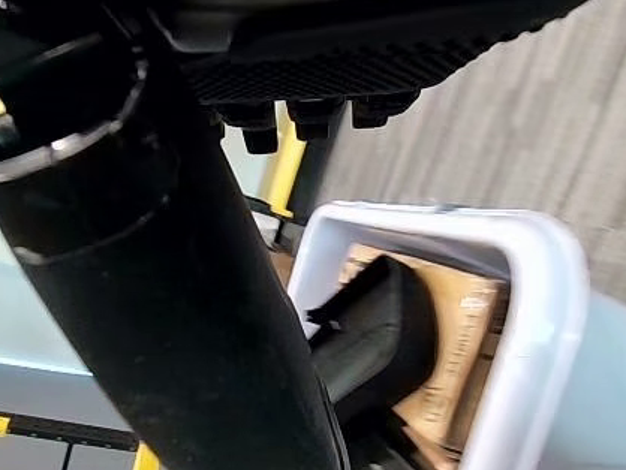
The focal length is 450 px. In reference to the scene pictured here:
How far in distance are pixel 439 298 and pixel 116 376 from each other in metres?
0.376

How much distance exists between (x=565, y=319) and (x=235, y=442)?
0.759 ft

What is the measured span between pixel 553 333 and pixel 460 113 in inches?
43.92

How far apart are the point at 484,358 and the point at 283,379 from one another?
0.321 m

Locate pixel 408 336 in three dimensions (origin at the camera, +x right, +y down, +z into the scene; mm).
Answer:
(79, 85, 390)

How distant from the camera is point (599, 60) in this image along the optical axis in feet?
2.992

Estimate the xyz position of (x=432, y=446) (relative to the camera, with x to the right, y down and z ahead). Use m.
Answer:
(0.096, 0.173, 0.374)

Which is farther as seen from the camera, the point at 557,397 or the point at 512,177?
the point at 512,177

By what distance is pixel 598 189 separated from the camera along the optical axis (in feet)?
2.750

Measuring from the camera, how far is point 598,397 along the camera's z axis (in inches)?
10.88

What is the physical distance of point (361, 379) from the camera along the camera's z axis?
40.8cm

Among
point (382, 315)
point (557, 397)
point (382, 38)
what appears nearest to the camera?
point (382, 38)

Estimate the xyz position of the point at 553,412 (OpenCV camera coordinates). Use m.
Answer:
(0.124, 0.093, 0.247)

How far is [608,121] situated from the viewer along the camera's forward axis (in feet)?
2.818

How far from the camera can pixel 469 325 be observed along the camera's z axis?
369 millimetres

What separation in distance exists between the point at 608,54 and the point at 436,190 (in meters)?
0.471

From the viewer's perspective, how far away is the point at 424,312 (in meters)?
0.405

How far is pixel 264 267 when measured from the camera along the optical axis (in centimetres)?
6.8

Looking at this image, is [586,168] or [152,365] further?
[586,168]

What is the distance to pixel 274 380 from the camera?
0.068 metres

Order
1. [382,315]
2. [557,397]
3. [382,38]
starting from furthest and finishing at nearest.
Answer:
[382,315] > [557,397] > [382,38]

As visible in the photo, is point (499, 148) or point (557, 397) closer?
point (557, 397)

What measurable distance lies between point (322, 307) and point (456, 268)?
14.9 cm
